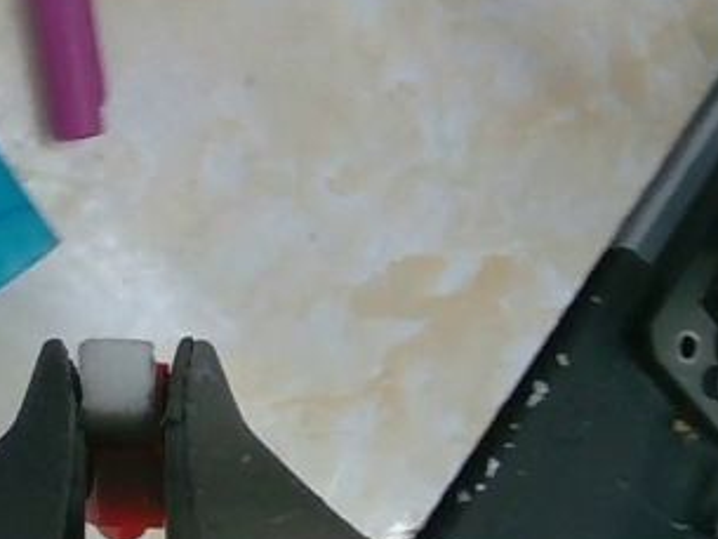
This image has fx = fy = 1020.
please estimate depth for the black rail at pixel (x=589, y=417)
About 0.289 m
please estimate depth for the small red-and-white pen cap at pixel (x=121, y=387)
About 0.121 m
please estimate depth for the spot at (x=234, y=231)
About 0.232 m
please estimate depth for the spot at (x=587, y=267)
About 0.293 m
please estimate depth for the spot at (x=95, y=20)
About 0.213 m
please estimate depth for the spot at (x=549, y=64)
About 0.288 m
